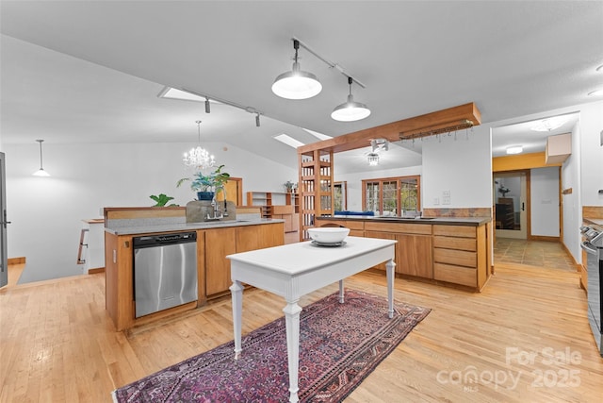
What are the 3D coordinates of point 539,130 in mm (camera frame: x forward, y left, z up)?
(4188, -3887, 1155)

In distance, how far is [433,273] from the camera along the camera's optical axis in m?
3.40

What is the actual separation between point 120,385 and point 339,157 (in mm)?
7637

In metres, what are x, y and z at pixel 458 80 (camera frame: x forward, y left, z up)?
(2.55, -1.56, 1.20)

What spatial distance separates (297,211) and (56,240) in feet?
24.2

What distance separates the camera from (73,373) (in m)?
1.72

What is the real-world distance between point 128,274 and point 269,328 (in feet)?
4.56

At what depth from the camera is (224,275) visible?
303 centimetres

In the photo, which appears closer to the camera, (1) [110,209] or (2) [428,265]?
(1) [110,209]

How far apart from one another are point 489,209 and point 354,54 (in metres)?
3.11

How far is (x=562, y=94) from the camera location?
290 cm

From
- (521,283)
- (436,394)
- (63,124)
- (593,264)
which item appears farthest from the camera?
(63,124)

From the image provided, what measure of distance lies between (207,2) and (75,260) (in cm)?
700

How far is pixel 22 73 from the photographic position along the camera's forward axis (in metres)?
2.51

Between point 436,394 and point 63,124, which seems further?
point 63,124

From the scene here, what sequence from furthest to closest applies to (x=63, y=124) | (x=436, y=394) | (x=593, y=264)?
(x=63, y=124) → (x=593, y=264) → (x=436, y=394)

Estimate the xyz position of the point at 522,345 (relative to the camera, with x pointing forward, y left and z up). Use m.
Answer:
(1.96, -1.69, -1.10)

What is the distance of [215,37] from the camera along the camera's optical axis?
1.85 m

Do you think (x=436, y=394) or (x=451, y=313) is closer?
(x=436, y=394)

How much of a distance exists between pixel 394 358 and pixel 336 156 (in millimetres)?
7055

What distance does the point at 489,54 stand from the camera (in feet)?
6.83

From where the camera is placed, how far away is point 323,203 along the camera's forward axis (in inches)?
205

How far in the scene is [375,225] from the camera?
13.0 ft
